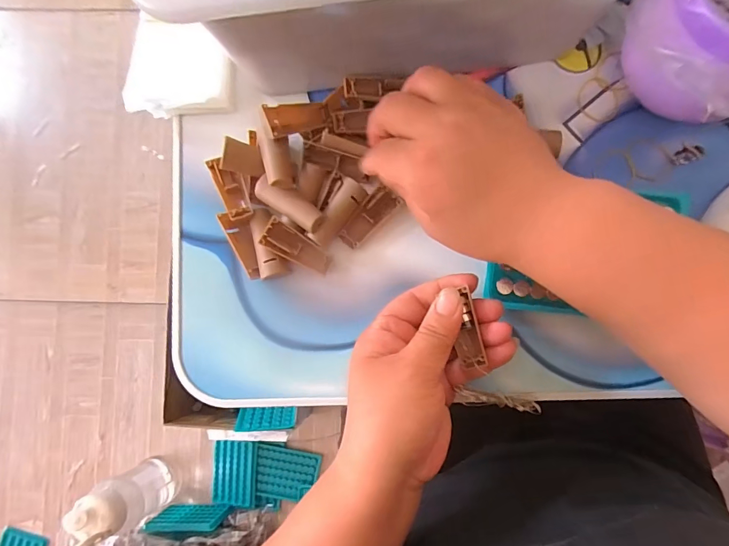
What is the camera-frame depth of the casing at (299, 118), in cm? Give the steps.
Opposite edges: (263, 118), (328, 115)
Physical size parallel to the image plane ~ 4.4 cm
Apparent size = sqrt((328 - 263)**2 + (118 - 115)**2) = 65 px
Focal length ~ 410 px
Distance from the camera = focal length * physical size / apparent size = 410 * 4.4 / 65 = 27.8 cm
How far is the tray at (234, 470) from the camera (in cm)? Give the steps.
Opposite edges: (235, 440), (234, 507)
Physical size parallel to the image plane ~ 13.1 cm
Apparent size = sqrt((235 - 234)**2 + (507 - 440)**2) = 67 px
Distance from the camera = focal length * physical size / apparent size = 410 * 13.1 / 67 = 80.2 cm
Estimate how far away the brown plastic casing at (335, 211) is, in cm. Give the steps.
Opposite edges: (358, 182), (320, 245)
Physical size parallel to the image plane ~ 5.0 cm
Apparent size = sqrt((358 - 320)**2 + (245 - 182)**2) = 74 px
Distance from the camera = focal length * physical size / apparent size = 410 * 5.0 / 74 = 27.7 cm
